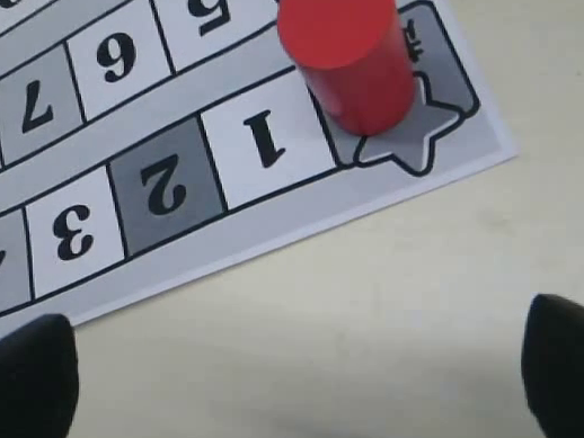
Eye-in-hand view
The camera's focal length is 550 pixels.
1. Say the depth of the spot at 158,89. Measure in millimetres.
About 235mm from the camera.
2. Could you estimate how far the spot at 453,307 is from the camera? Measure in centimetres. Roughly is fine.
Around 18cm.
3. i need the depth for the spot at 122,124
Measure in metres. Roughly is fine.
Its depth is about 0.24m.
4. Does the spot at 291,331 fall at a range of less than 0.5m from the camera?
yes
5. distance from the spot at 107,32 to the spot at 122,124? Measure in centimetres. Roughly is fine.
Around 5cm.
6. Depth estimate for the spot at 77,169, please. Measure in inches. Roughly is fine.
Depth: 9in.
